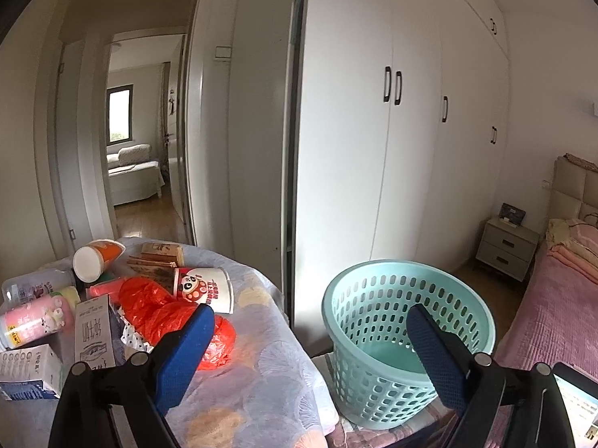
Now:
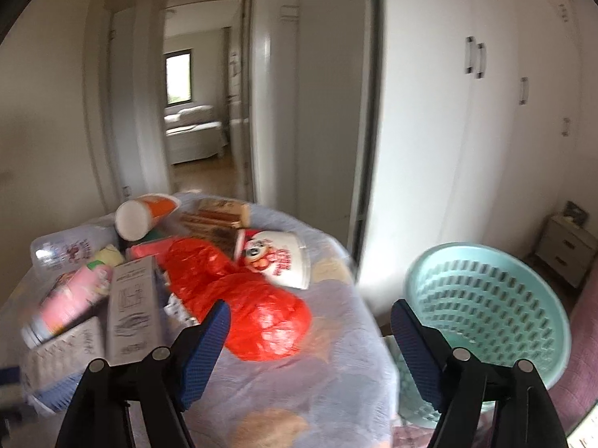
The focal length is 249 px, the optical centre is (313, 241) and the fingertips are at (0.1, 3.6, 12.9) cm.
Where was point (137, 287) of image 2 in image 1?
[96, 321]
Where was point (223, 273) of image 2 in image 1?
[164, 302]
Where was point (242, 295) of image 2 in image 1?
[178, 317]
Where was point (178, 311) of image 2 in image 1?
[132, 340]
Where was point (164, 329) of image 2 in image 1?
[119, 356]
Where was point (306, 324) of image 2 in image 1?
[232, 339]
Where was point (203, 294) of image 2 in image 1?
[150, 320]
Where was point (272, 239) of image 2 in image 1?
[202, 275]
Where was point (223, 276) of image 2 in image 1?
[164, 305]
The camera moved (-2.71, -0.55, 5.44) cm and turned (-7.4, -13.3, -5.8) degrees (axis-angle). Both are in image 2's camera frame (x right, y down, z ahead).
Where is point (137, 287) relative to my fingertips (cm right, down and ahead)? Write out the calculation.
In image 1: (96, 321)
Lens distortion: too large to triangulate
Depth ≈ 18.7 cm
Right of the camera ≈ -16.4 cm
Down from the camera ≈ 4.3 cm
From the fingertips = (right, down, depth) - fingertips = (-16.4, 4.3, 18.7) - (0.1, 3.6, 12.9) = (-16.5, 0.7, 5.8) cm
Would the fingertips close on that exact spot? no
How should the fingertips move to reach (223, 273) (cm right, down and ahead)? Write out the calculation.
In image 1: (164, 302)
Lens distortion: too large to triangulate
Depth ≈ 17.4 cm
Right of the camera ≈ -6.7 cm
Down from the camera ≈ 2.3 cm
From the fingertips = (right, down, depth) - fingertips = (-6.7, 2.3, 17.4) - (0.1, 3.6, 12.9) = (-6.8, -1.3, 4.5) cm
Would the fingertips close on that exact spot? no
